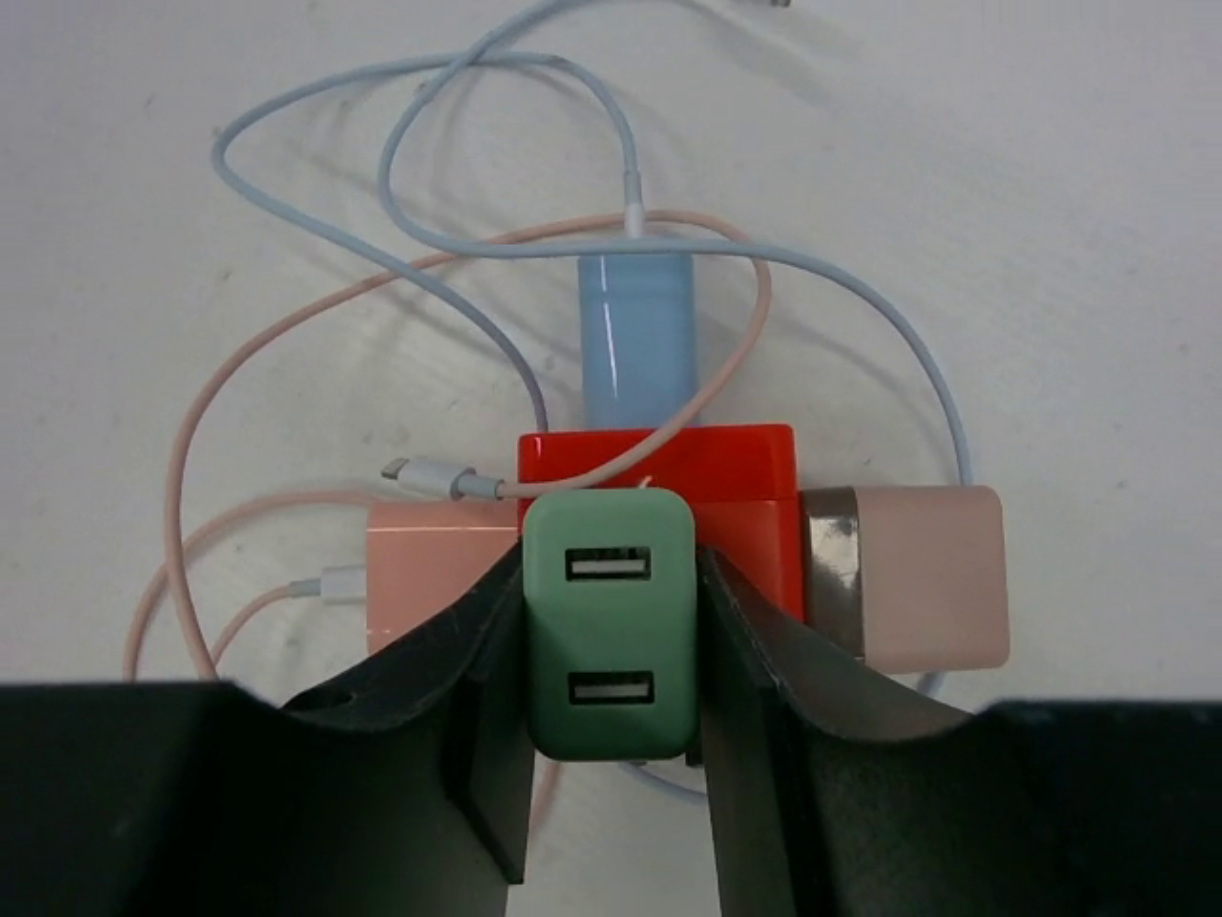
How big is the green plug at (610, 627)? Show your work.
Actual span ~ 3.9 cm
Edges: (610, 490), (610, 759)
Span in pixels = 759 - 490 = 269 px
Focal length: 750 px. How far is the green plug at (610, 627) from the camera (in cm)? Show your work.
Distance from the camera = focal length * actual span / span in pixels = 750 * 3.9 / 269 = 10.9 cm
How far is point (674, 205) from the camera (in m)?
0.217
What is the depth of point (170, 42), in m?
0.231
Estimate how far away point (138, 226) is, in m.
0.228
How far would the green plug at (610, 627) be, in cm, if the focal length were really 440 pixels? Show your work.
Distance from the camera = focal length * actual span / span in pixels = 440 * 3.9 / 269 = 6.4 cm
